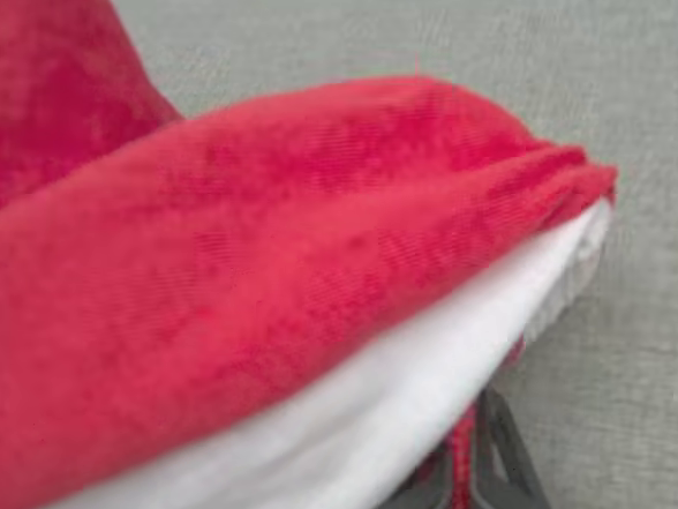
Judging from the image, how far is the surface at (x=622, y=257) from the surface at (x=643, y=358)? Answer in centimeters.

2.7 cm.

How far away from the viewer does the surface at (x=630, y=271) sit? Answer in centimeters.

12.2 cm.

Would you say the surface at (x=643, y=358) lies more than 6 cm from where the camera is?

Yes.

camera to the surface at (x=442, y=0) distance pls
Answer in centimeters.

22.5 cm.

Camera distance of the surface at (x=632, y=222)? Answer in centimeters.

12.9 cm.

